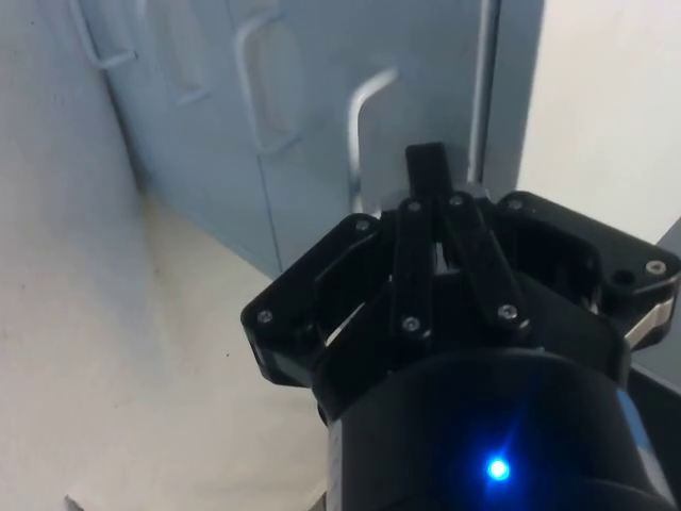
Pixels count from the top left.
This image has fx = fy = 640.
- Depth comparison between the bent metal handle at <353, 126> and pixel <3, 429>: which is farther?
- Pixel <3, 429>.
